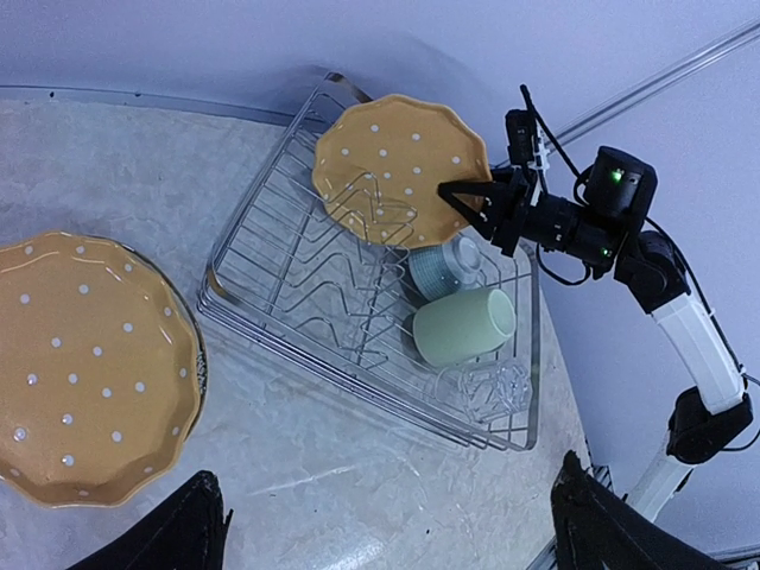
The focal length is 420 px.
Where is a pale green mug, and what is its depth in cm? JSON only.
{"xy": [463, 325], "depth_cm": 45.4}
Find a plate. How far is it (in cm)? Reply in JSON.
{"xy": [103, 356], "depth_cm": 25.1}
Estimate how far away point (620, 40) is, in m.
0.530
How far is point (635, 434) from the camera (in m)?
0.755
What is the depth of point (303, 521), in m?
0.347
